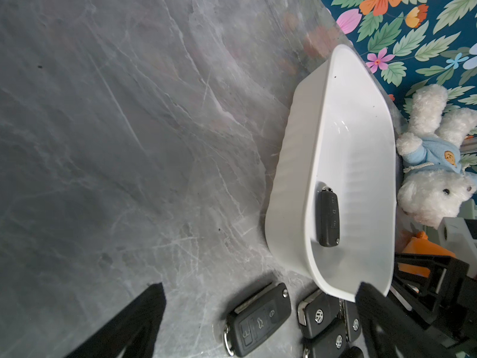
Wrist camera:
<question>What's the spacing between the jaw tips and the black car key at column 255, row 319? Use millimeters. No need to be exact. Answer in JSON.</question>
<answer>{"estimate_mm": 91}</answer>
